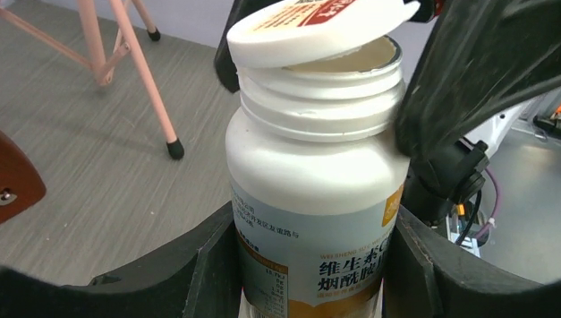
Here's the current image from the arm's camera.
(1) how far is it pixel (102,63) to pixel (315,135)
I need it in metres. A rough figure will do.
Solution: Roughly 0.56 metres in a straight line.
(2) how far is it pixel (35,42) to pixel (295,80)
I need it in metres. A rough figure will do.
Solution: Roughly 0.73 metres in a straight line.
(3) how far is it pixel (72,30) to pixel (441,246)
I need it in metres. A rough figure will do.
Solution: Roughly 0.78 metres in a straight line.
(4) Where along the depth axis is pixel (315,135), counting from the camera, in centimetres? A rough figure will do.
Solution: Looks like 8 centimetres.
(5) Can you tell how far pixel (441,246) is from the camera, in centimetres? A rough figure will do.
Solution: Close to 9 centimetres.
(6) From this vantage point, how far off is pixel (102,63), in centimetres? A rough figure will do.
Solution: It's roughly 57 centimetres from the lens.
